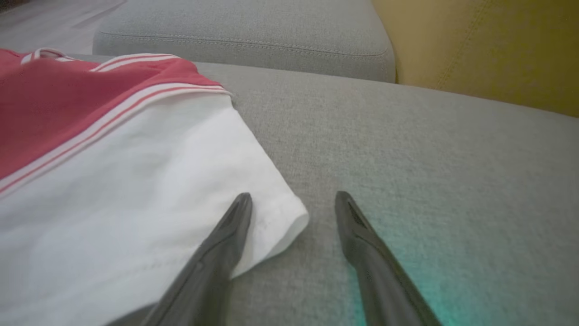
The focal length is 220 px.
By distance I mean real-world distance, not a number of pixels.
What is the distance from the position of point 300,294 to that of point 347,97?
0.151 metres

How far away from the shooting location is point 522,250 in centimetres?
9.6

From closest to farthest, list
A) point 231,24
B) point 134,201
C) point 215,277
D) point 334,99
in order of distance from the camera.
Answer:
point 215,277 < point 134,201 < point 334,99 < point 231,24

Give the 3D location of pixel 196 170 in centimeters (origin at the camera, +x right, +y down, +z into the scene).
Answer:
(-4.4, -0.5, 10.6)

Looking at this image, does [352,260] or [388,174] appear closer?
[352,260]

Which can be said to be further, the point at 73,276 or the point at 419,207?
the point at 419,207

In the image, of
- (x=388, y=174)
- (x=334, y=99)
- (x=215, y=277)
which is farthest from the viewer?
(x=334, y=99)

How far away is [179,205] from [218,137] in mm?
45

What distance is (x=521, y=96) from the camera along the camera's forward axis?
286 mm

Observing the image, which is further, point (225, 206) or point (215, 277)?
point (225, 206)

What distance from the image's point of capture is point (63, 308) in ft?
0.213

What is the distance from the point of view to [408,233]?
0.097 m

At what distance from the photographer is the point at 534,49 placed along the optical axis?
24.6cm

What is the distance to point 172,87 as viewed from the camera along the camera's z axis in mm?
133

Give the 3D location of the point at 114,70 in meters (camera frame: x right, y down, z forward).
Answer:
(-0.112, -0.070, 0.137)

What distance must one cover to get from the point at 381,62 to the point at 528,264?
0.361 m

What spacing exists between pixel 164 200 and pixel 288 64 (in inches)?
12.79

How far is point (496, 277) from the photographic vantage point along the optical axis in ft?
0.287

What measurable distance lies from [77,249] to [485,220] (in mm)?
172

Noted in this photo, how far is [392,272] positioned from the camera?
6.5cm

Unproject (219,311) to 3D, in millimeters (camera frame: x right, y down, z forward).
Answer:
(-22, 41, 70)

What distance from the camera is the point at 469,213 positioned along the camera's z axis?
0.350ft

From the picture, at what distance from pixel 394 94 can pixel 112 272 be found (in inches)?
8.40
